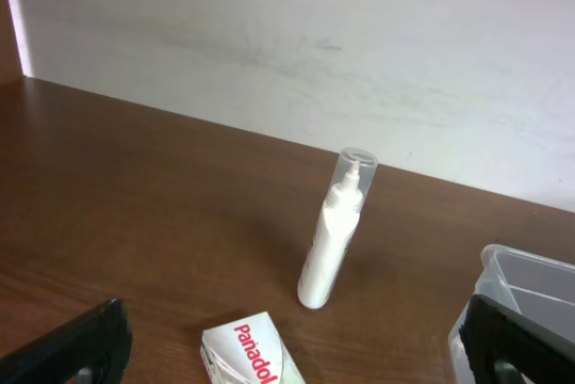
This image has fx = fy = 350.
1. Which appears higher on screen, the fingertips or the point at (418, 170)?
The point at (418, 170)
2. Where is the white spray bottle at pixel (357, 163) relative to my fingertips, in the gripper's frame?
Right 42 millimetres, then down 21 millimetres, then forward 169 millimetres
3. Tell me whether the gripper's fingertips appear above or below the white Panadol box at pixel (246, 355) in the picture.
Above
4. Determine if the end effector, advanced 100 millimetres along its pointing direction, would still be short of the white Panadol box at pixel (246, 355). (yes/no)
No
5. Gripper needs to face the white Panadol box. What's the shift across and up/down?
Left 35 millimetres, then down 125 millimetres
